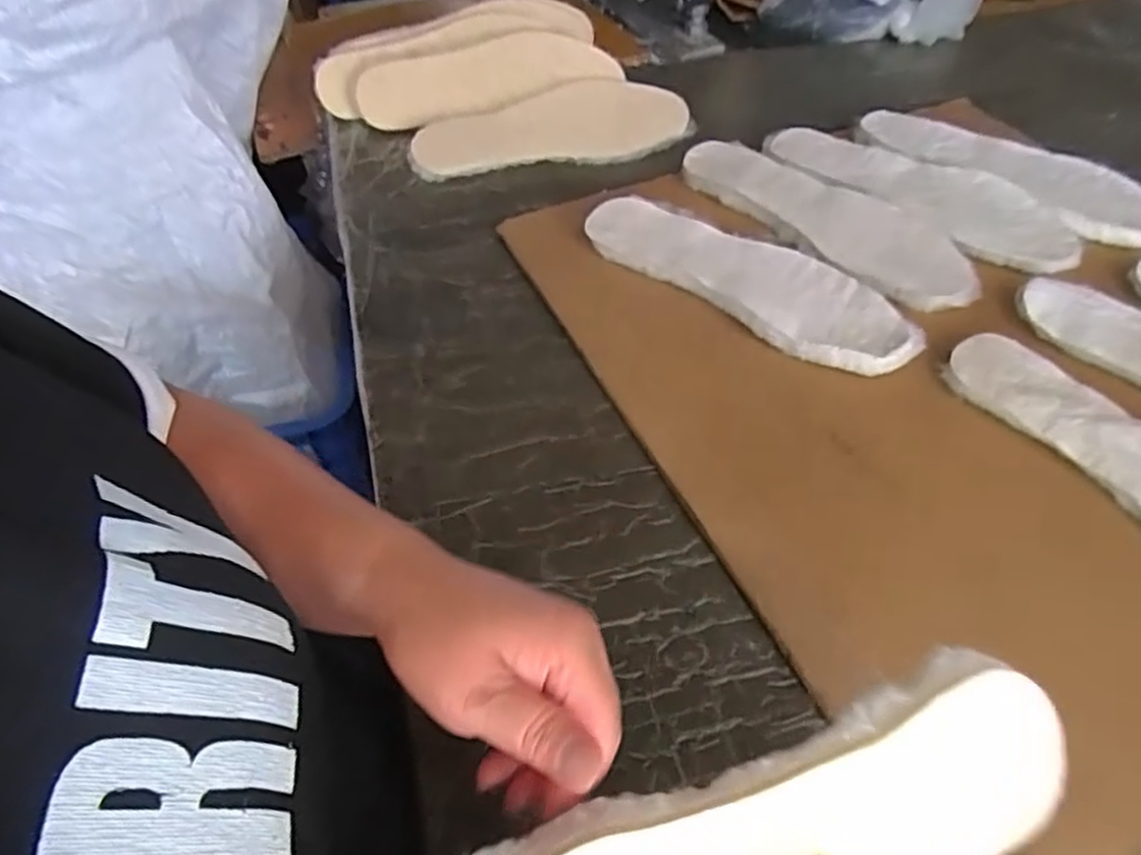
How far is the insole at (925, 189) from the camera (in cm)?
65.7
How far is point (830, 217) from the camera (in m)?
0.628
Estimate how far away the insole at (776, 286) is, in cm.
58.6
